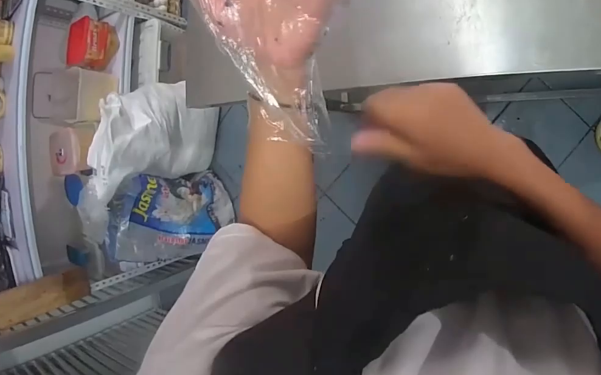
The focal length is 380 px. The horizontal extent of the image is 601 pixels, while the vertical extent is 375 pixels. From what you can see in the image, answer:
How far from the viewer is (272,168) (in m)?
0.349

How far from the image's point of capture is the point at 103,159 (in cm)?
120.1

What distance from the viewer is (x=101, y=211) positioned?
121.7 centimetres

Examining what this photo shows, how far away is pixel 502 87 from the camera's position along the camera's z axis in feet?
3.701

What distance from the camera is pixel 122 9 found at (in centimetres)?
139.1

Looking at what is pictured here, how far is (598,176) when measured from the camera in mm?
1017

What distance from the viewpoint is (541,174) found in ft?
0.892

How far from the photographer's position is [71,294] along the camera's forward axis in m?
1.150

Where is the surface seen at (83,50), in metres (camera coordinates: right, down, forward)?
(-0.953, -0.518, 1.320)

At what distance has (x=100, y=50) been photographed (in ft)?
4.539
